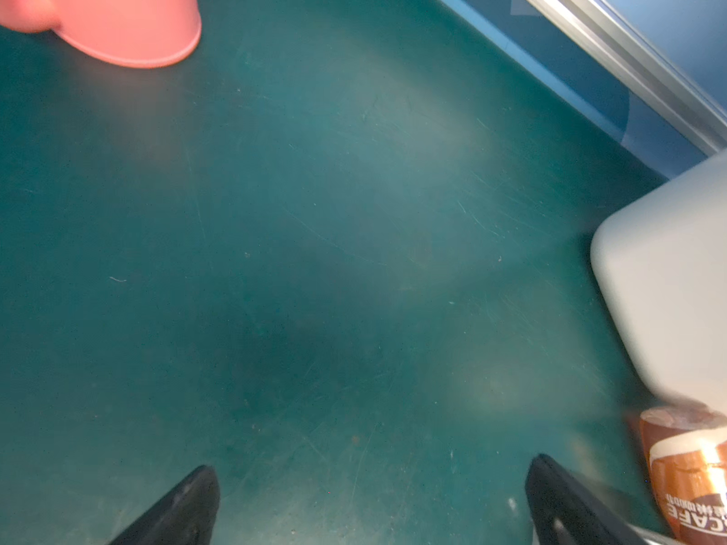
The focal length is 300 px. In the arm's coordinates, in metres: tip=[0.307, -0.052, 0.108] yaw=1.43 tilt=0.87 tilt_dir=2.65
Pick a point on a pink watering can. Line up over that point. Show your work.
Pink watering can: at (130, 32)
Where the gripper would land: (305, 434)
Error right in the image: about -0.121 m
Error up in the image: about 0.212 m
Image right, in the arm's axes = (cos(yaw), sin(yaw)) = (cos(1.43), sin(1.43)) = (0.140, 0.990)
Image up, in the arm's axes = (-sin(yaw), cos(yaw)) = (-0.990, 0.140)
Move = error right * image right + error up * image up = -0.121 * (0.140, 0.990) + 0.212 * (-0.990, 0.140) = (-0.227, -0.090) m
Goal = tip + move = (0.307, -0.052) + (-0.227, -0.090) = (0.080, -0.142) m
Distance to move = sqrt((-0.227)^2 + (-0.090)^2) = 0.244 m
Lined up to begin with (within 0.02 m)? 0.244 >= 0.02, so no
